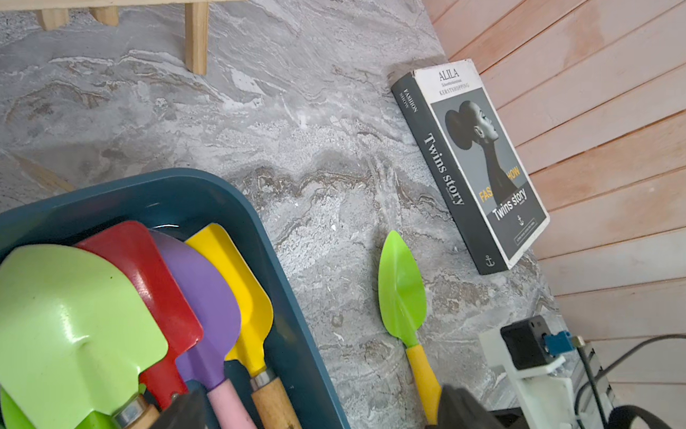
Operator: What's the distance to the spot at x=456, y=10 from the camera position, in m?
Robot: 0.627 metres.
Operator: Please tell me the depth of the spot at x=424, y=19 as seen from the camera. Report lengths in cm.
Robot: 59.8 centimetres.
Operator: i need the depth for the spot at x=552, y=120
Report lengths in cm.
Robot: 58.4 centimetres.
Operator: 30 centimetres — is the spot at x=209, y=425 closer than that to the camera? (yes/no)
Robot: Yes.
